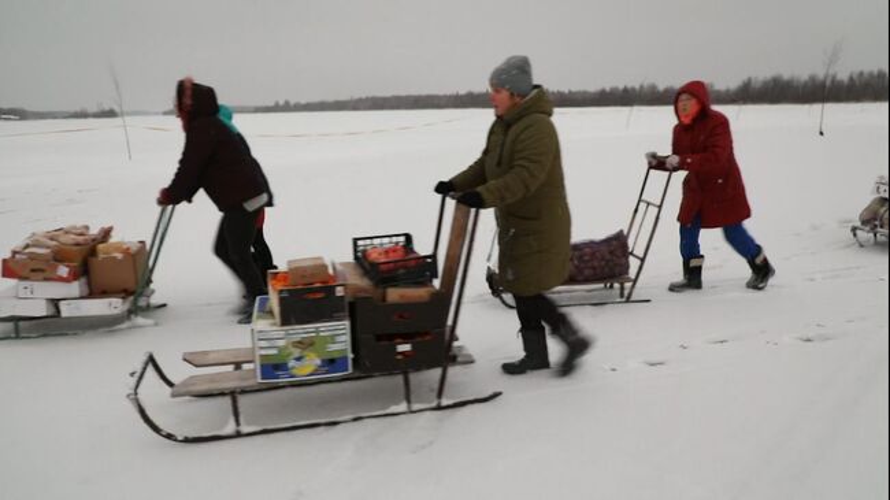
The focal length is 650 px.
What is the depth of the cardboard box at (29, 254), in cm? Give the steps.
Opposite edges: (11, 252), (52, 254)
Physical size: about 31.8 cm
Apparent size = sqrt((52 - 11)^2 + (254 - 252)^2) = 41 px
Depth = focal length * physical size / apparent size = 650 * 31.8 / 41 = 504.1 cm
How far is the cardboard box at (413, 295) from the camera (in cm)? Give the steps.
Opposite edges: (384, 294), (435, 291)
Physical size: about 27.9 cm
Apparent size = sqrt((435 - 384)^2 + (294 - 291)^2) = 51 px
Depth = focal length * physical size / apparent size = 650 * 27.9 / 51 = 355.6 cm
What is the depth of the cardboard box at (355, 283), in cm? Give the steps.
Opposite edges: (339, 261), (376, 298)
Physical size: about 29.3 cm
Apparent size = sqrt((376 - 339)^2 + (298 - 261)^2) = 52 px
Depth = focal length * physical size / apparent size = 650 * 29.3 / 52 = 366.2 cm
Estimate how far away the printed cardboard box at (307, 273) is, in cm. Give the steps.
Opposite edges: (287, 272), (330, 268)
Physical size: about 23.5 cm
Apparent size = sqrt((330 - 287)^2 + (272 - 268)^2) = 43 px
Depth = focal length * physical size / apparent size = 650 * 23.5 / 43 = 355.2 cm
